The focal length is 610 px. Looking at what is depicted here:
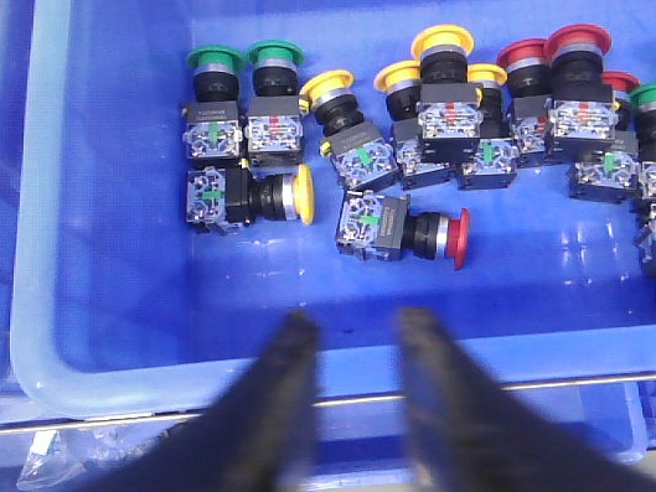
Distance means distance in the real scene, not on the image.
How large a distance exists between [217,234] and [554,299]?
210 mm

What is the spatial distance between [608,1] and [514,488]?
438 millimetres

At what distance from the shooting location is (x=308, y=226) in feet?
1.258

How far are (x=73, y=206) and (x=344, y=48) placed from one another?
0.240 meters

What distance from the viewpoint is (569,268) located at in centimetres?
37.2

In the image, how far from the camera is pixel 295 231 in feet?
1.258

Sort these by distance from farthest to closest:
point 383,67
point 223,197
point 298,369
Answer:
1. point 383,67
2. point 223,197
3. point 298,369

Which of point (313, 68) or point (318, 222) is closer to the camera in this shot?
point (318, 222)

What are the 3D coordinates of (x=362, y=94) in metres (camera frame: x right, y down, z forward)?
(0.023, -0.102, 0.408)

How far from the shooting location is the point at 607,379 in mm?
208

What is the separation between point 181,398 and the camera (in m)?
0.209

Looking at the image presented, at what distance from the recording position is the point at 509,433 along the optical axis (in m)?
0.072

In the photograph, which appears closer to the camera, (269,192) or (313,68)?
(269,192)

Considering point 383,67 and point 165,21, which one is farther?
point 383,67

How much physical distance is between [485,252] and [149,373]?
0.762ft

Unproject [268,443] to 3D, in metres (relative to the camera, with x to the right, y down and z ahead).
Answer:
(-0.008, 0.025, 0.081)

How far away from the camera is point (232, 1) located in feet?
1.411

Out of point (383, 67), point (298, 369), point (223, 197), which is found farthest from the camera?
point (383, 67)

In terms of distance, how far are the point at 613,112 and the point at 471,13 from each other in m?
0.136

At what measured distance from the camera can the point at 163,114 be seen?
353mm

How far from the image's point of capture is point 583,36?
1.161 ft

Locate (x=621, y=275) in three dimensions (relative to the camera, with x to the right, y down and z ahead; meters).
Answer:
(0.178, 0.018, 0.367)

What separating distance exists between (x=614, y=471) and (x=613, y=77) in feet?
1.187
